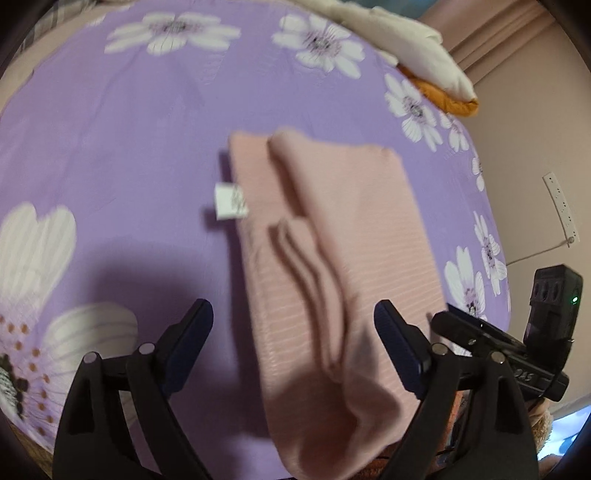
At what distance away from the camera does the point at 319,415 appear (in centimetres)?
9.7

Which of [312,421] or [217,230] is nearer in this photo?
[312,421]

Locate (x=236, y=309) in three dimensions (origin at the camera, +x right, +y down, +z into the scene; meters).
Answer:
(-0.036, 0.041, 0.129)

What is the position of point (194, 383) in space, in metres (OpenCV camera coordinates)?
(-0.057, 0.079, 0.099)

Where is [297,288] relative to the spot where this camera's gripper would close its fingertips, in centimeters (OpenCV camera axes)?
(0.1, -0.9, -0.9)

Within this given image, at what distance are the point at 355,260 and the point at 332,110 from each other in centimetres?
25.2

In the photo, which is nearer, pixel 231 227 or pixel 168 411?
pixel 168 411

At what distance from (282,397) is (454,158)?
74.0cm

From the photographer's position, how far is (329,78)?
33.7 cm

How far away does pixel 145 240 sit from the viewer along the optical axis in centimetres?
11.6

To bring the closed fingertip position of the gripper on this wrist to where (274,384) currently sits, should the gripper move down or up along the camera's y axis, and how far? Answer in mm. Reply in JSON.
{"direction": "down", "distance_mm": 37}

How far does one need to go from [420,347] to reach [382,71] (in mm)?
628

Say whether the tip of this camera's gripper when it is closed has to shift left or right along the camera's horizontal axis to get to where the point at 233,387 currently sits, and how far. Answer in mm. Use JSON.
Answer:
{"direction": "left", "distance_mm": 36}

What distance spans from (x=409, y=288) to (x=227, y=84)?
28.0 centimetres

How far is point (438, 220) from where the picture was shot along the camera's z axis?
1.074 feet

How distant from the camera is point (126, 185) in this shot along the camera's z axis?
12.0cm

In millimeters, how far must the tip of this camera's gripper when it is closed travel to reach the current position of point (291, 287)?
14

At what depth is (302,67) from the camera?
0.32 metres

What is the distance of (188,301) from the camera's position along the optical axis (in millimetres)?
117

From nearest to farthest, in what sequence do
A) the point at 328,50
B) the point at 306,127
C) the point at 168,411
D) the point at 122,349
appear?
the point at 168,411 → the point at 122,349 → the point at 306,127 → the point at 328,50

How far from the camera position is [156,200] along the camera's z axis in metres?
0.13

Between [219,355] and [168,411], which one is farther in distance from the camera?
[219,355]

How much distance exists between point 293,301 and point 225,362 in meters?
0.06

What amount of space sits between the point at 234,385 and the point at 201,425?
1.36 inches

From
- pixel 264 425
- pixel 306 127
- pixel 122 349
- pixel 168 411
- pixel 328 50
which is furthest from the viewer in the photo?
pixel 328 50

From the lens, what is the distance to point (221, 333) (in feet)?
0.39

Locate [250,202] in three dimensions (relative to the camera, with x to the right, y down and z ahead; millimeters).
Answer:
(-27, -24, 135)
